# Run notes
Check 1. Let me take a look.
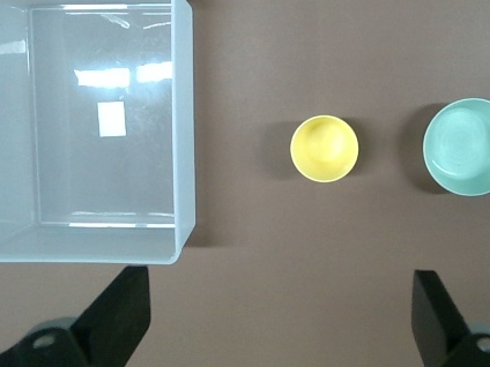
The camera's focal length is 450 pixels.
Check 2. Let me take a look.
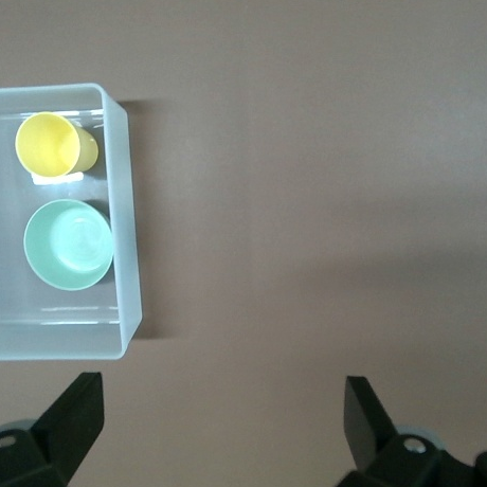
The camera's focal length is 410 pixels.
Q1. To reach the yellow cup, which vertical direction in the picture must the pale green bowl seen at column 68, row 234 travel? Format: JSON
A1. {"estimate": "up"}

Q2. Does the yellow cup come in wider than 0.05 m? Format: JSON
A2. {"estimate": true}

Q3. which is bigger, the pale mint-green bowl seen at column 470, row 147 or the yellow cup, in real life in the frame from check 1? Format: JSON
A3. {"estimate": "pale mint-green bowl"}

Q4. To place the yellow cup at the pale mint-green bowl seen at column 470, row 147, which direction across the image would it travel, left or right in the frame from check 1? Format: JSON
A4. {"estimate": "right"}

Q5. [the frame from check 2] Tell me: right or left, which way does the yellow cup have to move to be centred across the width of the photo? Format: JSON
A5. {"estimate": "right"}

